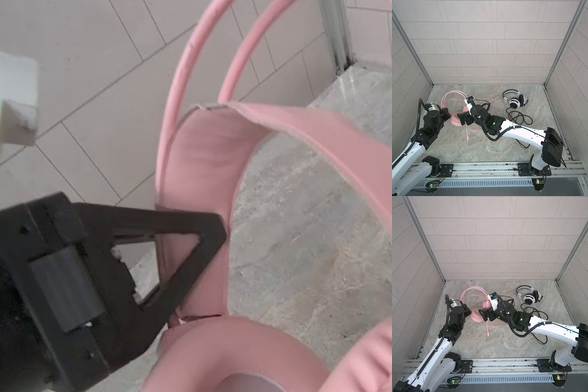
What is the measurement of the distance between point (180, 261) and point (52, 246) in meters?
0.067

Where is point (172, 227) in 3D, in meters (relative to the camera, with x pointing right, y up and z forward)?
(-0.010, -0.016, 0.214)

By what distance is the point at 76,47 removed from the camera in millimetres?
545

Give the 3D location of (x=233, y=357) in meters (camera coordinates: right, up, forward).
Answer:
(0.016, -0.064, 0.174)

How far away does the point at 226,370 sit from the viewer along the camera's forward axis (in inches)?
6.76

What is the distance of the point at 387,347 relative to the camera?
102 millimetres

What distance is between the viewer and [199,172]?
8.48 inches

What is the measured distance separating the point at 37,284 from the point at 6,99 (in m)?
0.080

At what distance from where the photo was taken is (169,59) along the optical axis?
602 mm

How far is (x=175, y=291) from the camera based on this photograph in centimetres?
20.3

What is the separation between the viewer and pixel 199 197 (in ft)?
0.726

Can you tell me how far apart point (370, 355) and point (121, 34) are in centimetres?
52.7

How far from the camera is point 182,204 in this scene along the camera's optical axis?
221mm

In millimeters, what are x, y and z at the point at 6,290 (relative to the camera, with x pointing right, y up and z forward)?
(-68, -34, 181)

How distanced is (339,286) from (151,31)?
380 millimetres

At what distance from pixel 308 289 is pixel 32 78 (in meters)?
0.323

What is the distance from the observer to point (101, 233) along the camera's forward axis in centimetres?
19.1
